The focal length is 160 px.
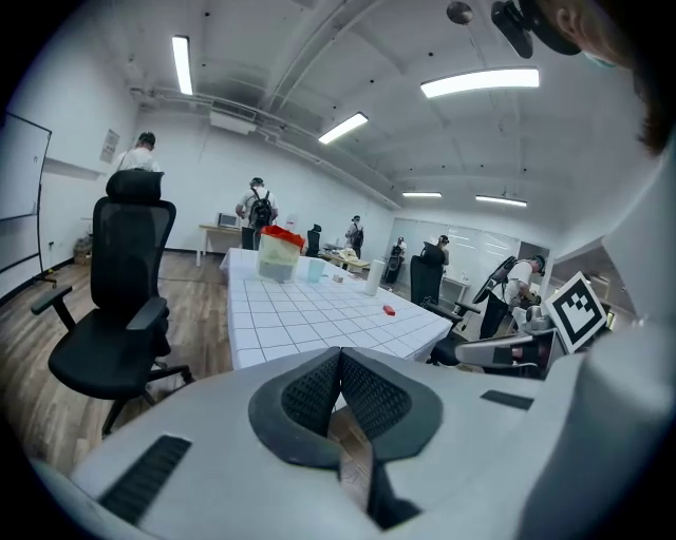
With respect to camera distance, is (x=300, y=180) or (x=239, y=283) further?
(x=300, y=180)

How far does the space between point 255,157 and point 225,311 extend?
3560mm

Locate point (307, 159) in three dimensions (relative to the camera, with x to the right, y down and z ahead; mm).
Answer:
(-857, -2987, 3795)

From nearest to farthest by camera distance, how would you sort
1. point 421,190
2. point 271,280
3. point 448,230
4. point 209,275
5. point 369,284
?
point 271,280, point 369,284, point 209,275, point 448,230, point 421,190

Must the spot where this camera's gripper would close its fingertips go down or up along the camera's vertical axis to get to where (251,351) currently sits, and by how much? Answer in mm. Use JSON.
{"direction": "down", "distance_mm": 100}

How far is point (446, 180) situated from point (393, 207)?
2341 mm

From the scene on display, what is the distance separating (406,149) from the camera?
3.500 meters

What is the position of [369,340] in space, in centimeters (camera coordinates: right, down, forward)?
(7.8, 18.6, 39.6)

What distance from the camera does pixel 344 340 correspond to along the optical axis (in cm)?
37.3

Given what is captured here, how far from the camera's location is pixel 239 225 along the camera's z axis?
2803 millimetres

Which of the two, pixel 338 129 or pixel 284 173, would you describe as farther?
pixel 284 173

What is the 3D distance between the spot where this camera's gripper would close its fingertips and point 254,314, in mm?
353

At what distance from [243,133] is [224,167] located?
0.870 m

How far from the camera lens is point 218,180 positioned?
274.4cm

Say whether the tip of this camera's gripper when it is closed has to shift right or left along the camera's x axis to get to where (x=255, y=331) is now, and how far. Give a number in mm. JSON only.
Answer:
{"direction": "left", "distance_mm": 192}

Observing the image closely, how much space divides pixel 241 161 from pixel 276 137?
3.171ft

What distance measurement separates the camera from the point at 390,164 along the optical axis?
446.8 centimetres

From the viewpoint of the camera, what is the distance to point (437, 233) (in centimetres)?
483.0

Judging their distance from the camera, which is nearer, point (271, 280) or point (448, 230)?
point (271, 280)

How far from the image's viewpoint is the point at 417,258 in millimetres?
1216

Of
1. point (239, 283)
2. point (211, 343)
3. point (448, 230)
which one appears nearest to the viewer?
point (239, 283)

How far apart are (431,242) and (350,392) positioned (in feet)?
19.384

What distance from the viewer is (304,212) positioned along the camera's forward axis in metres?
4.156

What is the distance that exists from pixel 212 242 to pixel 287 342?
4033 mm

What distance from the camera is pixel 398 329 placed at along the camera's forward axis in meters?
0.486

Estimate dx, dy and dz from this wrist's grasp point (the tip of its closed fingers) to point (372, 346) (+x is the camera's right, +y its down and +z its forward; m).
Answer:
(0.073, 0.138, 0.260)

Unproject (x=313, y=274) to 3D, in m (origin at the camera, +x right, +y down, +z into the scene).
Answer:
(-0.128, 0.025, 0.767)
